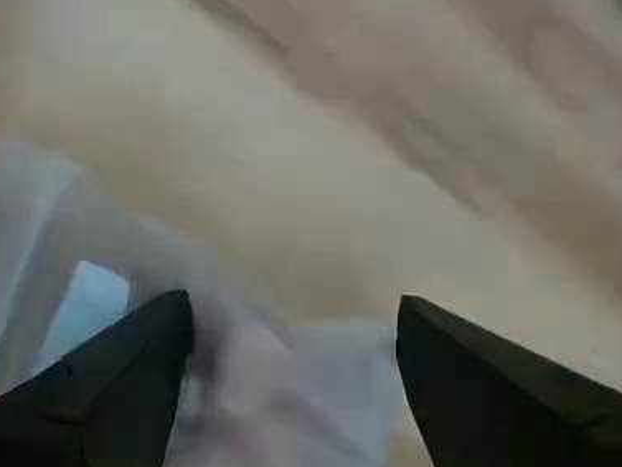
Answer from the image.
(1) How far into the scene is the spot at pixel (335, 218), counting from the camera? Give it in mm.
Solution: 114 mm.
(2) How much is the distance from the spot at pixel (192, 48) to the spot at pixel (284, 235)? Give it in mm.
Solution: 41 mm.
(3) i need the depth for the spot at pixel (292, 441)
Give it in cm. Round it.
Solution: 12 cm.
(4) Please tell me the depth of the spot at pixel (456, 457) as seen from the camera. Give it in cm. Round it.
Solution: 9 cm.
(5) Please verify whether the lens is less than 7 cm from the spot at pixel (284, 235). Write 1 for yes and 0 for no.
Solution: 0
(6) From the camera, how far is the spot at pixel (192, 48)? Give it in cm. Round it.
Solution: 10 cm.
